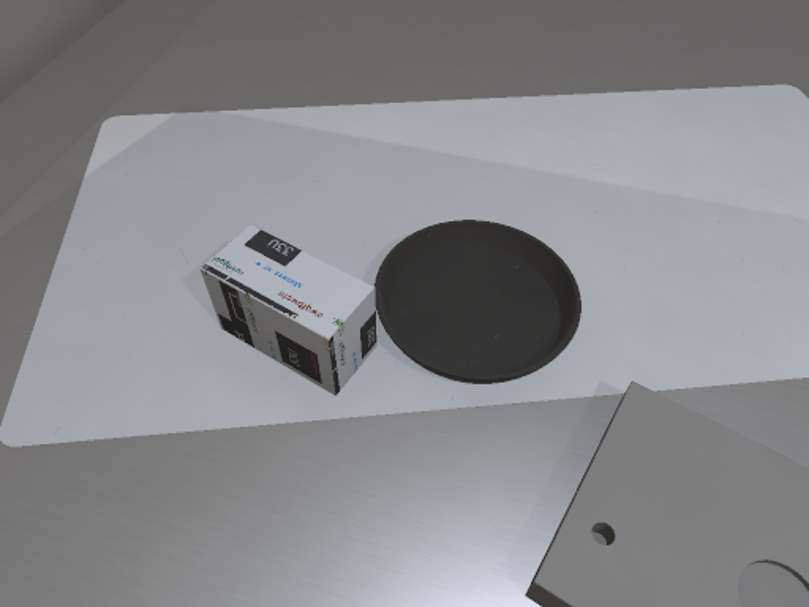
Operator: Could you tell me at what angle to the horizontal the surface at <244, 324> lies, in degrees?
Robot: ~90 deg
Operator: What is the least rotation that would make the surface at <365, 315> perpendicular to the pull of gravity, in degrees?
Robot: ~90 deg
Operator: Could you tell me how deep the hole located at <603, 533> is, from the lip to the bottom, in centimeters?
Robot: ~1.6 cm
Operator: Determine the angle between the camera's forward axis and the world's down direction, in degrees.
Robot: ~39 deg
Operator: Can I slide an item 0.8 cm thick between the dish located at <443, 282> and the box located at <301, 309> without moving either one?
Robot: no
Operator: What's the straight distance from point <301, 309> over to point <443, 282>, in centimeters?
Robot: ~13.0 cm
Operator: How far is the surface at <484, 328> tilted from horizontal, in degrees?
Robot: ~0 deg
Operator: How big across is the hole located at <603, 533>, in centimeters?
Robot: ~1.2 cm
